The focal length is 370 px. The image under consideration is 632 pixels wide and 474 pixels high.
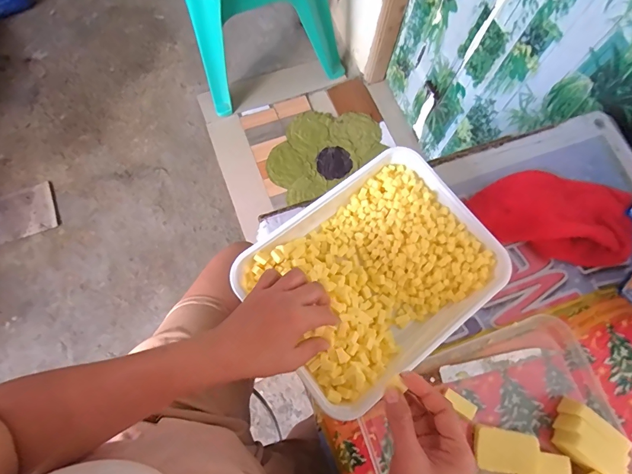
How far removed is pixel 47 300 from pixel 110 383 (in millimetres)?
1078

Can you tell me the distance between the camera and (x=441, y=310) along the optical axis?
1.602ft

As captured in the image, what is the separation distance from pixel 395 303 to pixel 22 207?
136.5cm

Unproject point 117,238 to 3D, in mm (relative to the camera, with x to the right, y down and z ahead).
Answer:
(-678, 5, 1256)

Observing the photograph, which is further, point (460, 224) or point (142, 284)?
point (142, 284)

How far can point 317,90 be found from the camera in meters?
1.50

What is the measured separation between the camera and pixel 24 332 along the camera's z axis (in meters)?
1.14

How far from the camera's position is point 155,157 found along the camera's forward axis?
4.437 feet

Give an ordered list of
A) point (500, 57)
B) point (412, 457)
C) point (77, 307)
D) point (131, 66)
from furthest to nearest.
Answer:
point (131, 66) > point (77, 307) > point (500, 57) > point (412, 457)

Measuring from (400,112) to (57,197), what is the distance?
130.7 cm

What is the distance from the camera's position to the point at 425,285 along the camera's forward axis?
49.4cm

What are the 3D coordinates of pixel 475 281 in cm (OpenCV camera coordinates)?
(20.8, 5.7, 47.8)

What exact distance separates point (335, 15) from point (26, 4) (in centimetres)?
127.8

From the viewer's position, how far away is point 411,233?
0.49 meters

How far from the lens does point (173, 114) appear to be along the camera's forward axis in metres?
1.43

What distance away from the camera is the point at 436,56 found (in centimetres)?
114.0

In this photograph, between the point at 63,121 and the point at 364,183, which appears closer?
the point at 364,183

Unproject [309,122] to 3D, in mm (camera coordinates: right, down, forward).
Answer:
(-24, -450, 1442)

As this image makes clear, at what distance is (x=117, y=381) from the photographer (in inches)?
13.04

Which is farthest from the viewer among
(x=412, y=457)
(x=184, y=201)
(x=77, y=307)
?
(x=184, y=201)

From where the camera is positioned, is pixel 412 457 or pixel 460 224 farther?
pixel 460 224

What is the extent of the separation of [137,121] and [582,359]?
59.19 inches

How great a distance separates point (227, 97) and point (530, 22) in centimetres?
99.8
